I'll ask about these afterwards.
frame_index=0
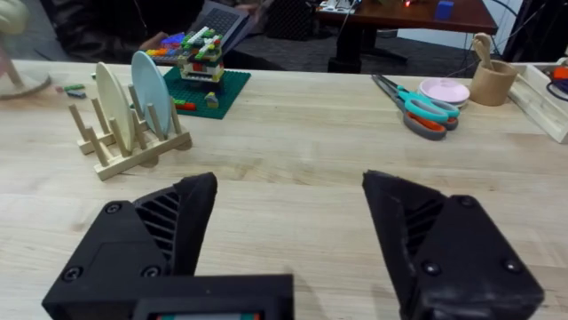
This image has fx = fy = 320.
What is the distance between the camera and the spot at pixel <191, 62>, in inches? 21in
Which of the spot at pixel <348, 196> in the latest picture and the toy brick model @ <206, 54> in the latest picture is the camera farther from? The toy brick model @ <206, 54> in the latest picture
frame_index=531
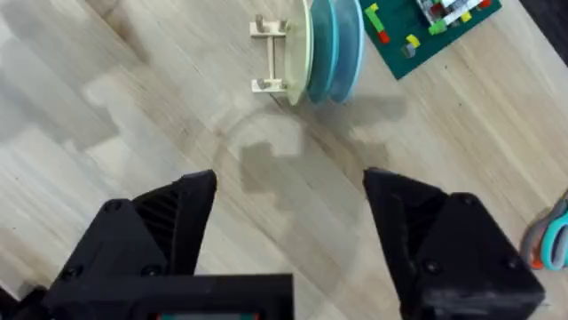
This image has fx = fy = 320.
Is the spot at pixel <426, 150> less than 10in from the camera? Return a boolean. False
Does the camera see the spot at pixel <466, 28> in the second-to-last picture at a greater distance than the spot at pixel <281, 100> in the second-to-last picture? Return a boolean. True
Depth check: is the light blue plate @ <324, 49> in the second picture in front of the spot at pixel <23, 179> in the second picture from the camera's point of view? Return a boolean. True
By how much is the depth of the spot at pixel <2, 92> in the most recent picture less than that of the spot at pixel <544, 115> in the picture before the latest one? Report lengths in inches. 4in
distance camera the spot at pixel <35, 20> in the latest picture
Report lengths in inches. 16in
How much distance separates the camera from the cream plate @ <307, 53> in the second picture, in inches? 12in
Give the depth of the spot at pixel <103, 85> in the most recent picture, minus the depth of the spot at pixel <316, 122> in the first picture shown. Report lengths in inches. -4in
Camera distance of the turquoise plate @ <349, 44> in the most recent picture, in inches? 13in
